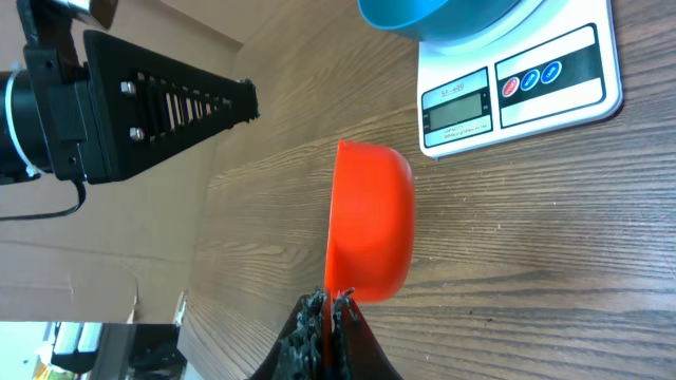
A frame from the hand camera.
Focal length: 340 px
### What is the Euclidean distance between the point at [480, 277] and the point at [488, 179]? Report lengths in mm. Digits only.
79

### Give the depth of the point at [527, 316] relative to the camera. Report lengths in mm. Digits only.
238

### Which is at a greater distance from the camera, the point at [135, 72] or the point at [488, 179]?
point at [488, 179]

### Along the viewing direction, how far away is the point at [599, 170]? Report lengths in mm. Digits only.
223

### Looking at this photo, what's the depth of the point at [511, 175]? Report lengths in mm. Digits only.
269

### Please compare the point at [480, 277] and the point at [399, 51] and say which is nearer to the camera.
point at [480, 277]

